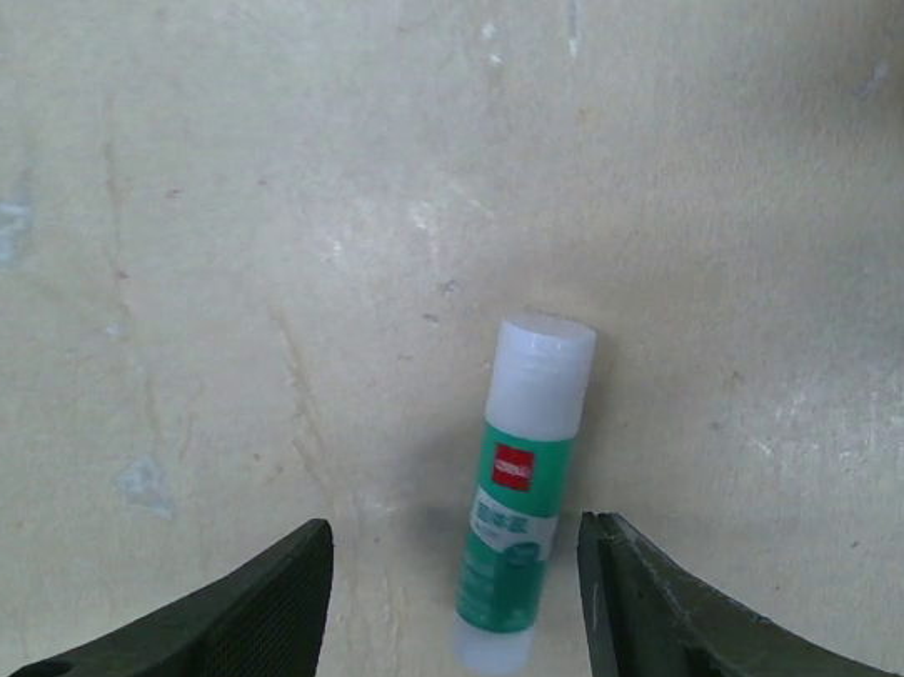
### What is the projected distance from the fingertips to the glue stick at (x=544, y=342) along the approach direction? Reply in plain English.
Still 2.4cm.

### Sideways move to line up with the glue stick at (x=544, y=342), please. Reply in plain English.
Estimate: 1.6cm right.

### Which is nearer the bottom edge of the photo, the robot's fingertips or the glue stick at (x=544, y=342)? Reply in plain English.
The robot's fingertips are closer to the bottom edge than the glue stick at (x=544, y=342).

